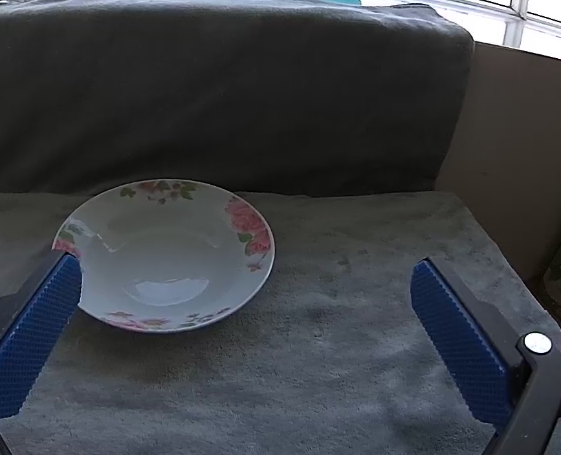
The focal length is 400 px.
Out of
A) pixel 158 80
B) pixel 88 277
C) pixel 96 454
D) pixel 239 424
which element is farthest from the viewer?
pixel 158 80

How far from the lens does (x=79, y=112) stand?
36.4 cm

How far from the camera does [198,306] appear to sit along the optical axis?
0.287m

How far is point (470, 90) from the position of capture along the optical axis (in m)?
0.426

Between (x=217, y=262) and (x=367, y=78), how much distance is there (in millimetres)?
238

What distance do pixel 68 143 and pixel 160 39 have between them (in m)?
0.156

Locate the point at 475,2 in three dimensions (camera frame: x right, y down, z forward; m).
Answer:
(0.678, -0.705, 1.060)

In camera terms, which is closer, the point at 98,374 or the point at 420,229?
the point at 98,374

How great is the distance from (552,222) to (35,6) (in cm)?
83.2

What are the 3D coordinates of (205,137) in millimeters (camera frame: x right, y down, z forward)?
(-78, -93, 403)

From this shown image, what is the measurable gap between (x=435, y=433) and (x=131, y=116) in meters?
0.390

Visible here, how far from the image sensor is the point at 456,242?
1.274 feet

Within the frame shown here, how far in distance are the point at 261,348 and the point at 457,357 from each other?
20.6cm

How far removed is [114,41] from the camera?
32.7 cm

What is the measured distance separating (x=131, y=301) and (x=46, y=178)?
8.64 inches

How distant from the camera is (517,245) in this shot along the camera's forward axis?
617 millimetres

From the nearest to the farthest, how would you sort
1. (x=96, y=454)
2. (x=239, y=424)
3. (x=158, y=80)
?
(x=96, y=454)
(x=239, y=424)
(x=158, y=80)

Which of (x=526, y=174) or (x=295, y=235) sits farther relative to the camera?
(x=526, y=174)

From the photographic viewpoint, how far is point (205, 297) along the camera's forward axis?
29.9 cm

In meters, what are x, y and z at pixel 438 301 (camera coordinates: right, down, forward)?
(0.042, 0.021, 0.099)

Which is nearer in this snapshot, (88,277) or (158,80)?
(88,277)

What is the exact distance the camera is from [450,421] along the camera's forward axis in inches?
9.06

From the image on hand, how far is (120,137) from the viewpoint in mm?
389
